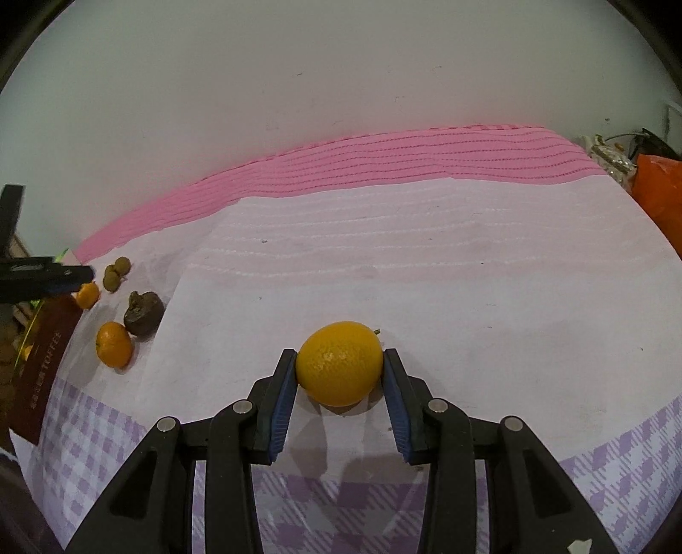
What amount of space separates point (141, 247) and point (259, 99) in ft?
0.911

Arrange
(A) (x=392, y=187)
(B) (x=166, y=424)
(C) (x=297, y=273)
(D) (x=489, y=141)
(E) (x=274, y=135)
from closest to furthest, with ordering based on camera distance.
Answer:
(B) (x=166, y=424) < (C) (x=297, y=273) < (A) (x=392, y=187) < (D) (x=489, y=141) < (E) (x=274, y=135)

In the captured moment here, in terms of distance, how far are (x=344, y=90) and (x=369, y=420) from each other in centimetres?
39.0

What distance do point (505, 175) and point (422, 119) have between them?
16.7 centimetres

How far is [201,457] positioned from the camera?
0.063 meters

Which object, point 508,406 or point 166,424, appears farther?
point 508,406

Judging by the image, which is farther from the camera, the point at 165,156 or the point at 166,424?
the point at 165,156

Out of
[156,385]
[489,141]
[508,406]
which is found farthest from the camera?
[489,141]

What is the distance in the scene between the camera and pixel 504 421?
0.064 meters

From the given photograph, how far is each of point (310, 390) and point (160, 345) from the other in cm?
11.0

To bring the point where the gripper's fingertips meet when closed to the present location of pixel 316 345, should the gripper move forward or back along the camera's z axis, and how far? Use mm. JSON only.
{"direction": "back", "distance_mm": 26}

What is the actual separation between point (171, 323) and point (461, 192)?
261mm

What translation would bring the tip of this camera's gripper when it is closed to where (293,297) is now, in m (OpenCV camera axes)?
(-0.031, -0.032, 0.038)

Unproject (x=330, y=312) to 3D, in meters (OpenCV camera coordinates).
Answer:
(-0.005, 0.013, 0.153)

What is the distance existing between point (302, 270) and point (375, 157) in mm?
197

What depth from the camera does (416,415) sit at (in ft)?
0.241

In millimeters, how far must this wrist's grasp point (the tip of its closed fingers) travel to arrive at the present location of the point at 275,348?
40

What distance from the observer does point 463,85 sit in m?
0.261

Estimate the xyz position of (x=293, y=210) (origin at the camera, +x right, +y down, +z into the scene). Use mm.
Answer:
(-44, -76, 240)

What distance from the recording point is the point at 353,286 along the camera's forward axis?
0.534 ft

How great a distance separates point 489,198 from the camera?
0.654 feet

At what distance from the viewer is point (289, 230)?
21.8 cm

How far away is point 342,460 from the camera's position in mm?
99

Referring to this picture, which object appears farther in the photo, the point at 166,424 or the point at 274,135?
the point at 274,135

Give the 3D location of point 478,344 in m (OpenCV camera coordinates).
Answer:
(0.072, 0.028, 0.120)

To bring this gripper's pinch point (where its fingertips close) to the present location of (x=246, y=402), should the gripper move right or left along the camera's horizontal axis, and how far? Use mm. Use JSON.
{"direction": "left", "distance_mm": 32}

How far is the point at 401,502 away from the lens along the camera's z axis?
0.081 m
